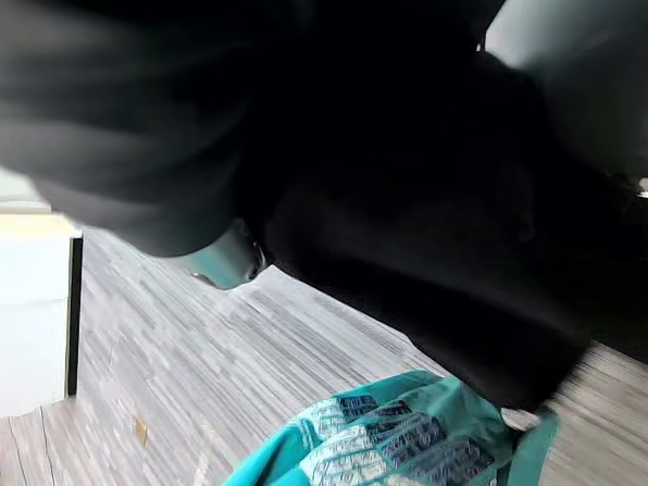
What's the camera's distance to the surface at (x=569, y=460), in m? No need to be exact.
Somewhere near 0.54 m.
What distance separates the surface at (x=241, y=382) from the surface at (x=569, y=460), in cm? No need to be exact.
Around 75 cm, point to point.
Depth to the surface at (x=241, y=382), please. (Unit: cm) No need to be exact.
91 cm.
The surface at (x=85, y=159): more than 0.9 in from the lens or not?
Yes.
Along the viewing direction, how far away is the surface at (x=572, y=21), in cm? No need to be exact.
Maybe 14 cm.
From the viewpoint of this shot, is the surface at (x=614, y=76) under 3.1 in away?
No.
